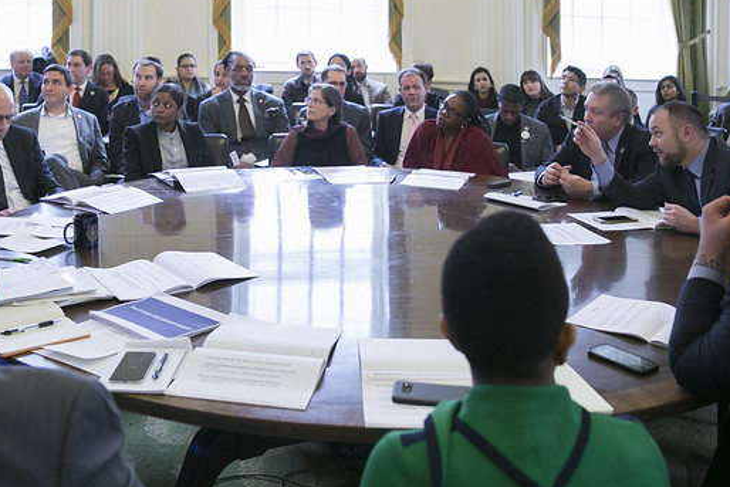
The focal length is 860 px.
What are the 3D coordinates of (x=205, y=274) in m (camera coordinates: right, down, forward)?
(-0.44, 0.09, 2.33)

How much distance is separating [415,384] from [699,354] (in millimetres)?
528

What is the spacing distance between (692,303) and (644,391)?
24 centimetres

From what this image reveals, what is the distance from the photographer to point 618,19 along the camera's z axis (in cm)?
1039

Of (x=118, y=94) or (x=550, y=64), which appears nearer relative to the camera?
(x=118, y=94)

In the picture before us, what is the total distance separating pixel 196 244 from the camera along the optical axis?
2.76 m

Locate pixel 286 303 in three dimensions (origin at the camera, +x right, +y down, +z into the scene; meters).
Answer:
(-0.20, 0.15, 2.16)

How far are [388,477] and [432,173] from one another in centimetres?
356

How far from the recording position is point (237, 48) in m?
9.24

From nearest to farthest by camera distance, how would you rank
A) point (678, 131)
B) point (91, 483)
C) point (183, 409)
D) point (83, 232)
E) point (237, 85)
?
point (91, 483)
point (183, 409)
point (83, 232)
point (678, 131)
point (237, 85)

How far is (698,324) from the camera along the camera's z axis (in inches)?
68.5

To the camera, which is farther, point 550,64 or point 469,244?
point 550,64

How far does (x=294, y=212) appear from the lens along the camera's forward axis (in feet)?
11.3

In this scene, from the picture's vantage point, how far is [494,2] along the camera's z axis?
31.5ft

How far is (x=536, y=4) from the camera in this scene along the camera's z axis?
9741 mm

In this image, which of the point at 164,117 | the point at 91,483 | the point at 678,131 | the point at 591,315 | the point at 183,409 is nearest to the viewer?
the point at 91,483

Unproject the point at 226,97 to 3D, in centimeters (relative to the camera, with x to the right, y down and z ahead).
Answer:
(-110, -116, 679)

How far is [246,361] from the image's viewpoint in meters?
1.71

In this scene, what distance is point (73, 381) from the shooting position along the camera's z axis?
1025 millimetres

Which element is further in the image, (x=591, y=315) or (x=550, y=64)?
(x=550, y=64)

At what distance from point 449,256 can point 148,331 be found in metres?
1.00

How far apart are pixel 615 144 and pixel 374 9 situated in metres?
6.02

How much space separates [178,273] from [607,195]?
2.07m
